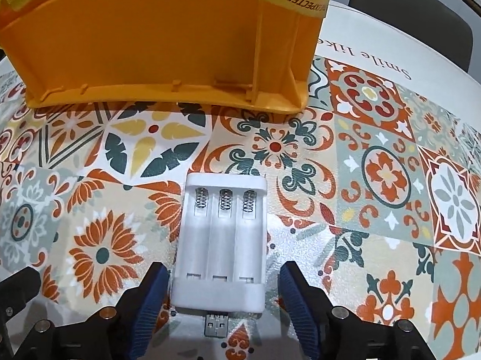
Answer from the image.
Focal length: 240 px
1. After mirroring the image top-to-bottom, is the orange crate located at [158, 27] on the right or left side?
Left
2. Which way should the orange crate located at [158, 27] slide to reach the nearer side edge of the photo, right or left?
Left
